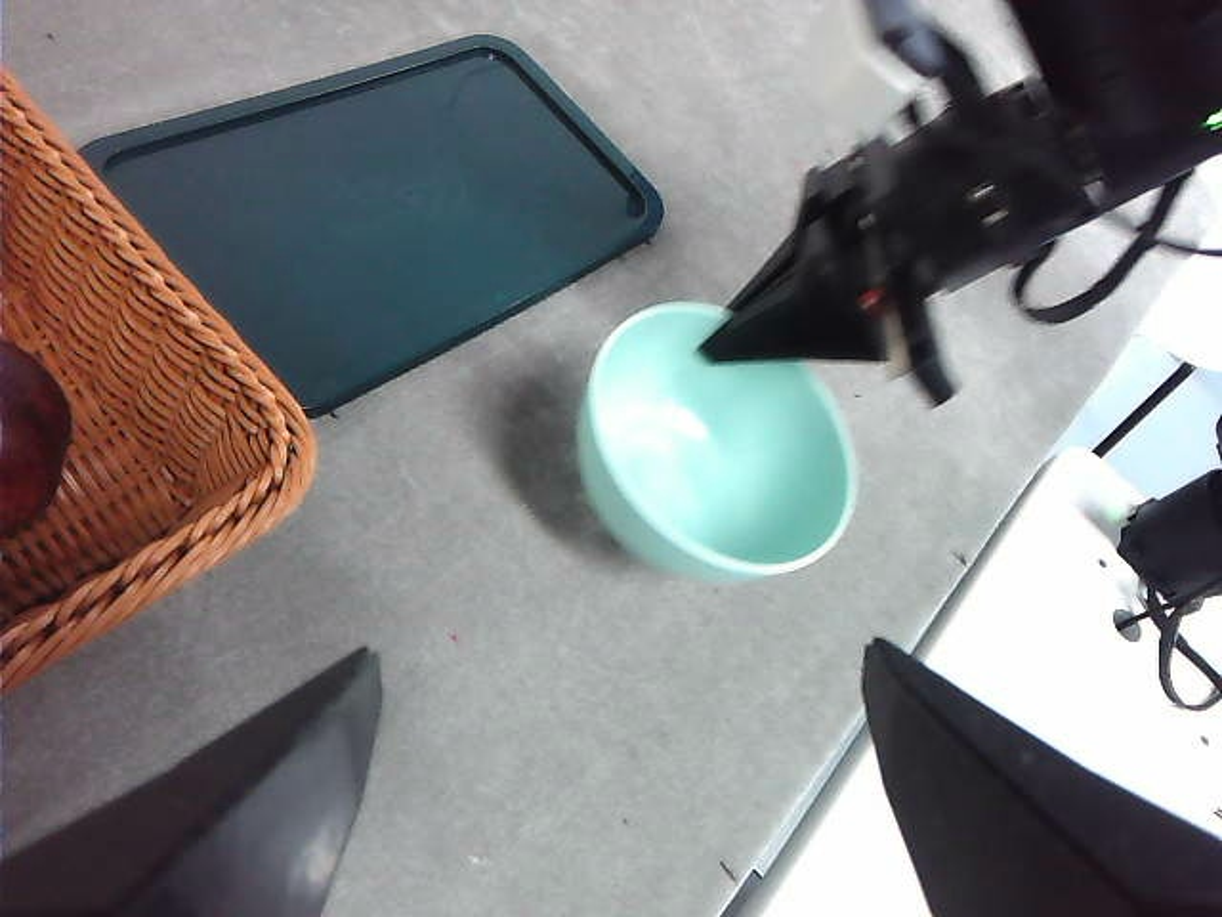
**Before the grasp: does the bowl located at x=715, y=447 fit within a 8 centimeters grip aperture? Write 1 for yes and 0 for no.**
0

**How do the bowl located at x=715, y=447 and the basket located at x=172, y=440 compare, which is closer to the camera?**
the basket

